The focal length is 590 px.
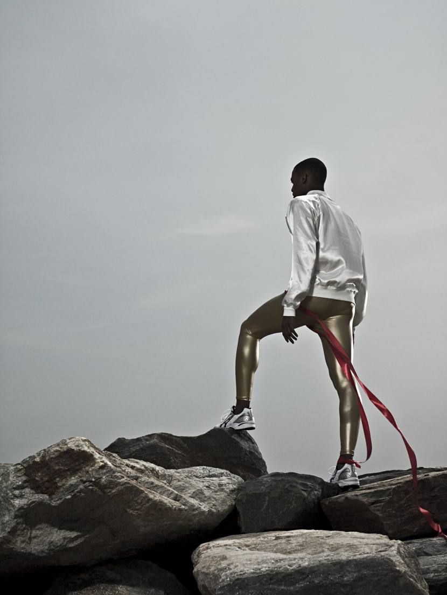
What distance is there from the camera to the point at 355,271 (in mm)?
4621

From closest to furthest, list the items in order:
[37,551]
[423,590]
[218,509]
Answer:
[423,590] → [37,551] → [218,509]

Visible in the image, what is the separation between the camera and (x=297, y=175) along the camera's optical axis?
16.3 feet

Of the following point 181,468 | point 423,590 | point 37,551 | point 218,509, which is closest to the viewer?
point 423,590

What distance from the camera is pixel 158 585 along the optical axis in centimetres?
325

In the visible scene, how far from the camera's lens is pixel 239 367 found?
4723 mm

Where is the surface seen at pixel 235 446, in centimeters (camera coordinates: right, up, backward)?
(9, -120, -477)

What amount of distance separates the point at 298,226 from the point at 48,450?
243cm

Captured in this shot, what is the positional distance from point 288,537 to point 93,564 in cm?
109

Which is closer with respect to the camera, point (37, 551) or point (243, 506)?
point (37, 551)

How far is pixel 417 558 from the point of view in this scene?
9.71ft

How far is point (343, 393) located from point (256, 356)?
0.76 metres

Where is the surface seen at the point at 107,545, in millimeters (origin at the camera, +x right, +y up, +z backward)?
(-620, -1332, -3172)

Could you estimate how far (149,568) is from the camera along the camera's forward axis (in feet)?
11.0

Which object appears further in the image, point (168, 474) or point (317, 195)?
point (317, 195)

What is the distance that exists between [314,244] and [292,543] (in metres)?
2.28

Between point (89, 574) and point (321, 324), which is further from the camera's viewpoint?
point (321, 324)

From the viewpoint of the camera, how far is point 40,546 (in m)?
3.03

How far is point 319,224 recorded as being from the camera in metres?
4.64

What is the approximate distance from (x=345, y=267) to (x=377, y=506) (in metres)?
1.79

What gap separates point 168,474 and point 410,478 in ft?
4.99

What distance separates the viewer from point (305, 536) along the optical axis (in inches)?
121

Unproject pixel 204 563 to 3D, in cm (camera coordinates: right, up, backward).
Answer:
(-9, -128, -285)
